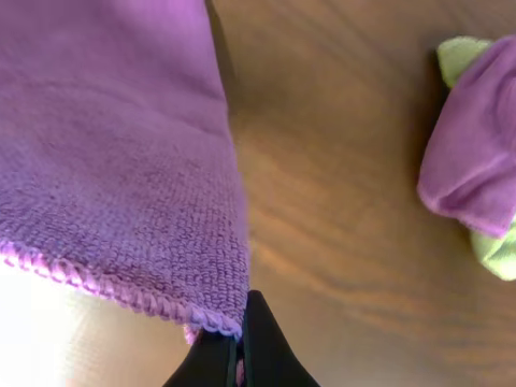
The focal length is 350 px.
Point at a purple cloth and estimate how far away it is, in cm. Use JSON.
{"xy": [506, 138], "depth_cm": 29.2}
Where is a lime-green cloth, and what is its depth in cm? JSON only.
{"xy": [509, 253], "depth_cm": 33.6}
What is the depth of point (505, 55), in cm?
28.9
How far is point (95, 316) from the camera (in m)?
0.288
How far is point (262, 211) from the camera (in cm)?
30.7
